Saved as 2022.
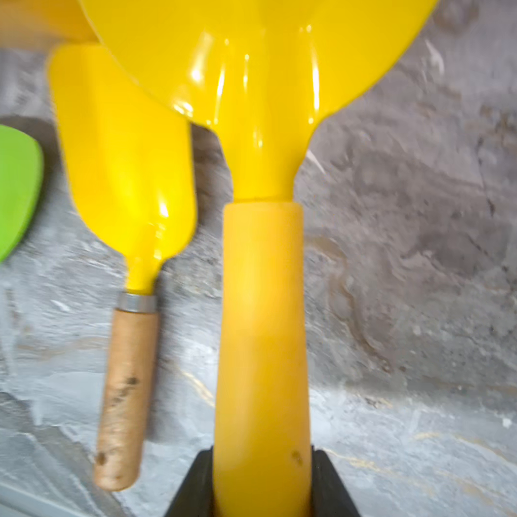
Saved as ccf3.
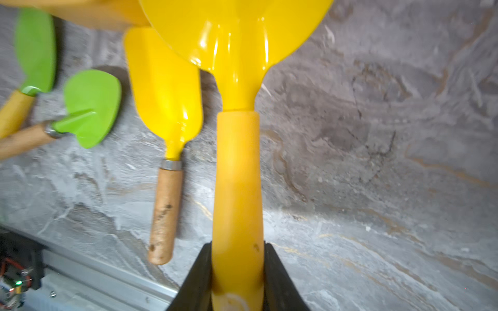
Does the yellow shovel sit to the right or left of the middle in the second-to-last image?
left

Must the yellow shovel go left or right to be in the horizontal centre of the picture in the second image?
right

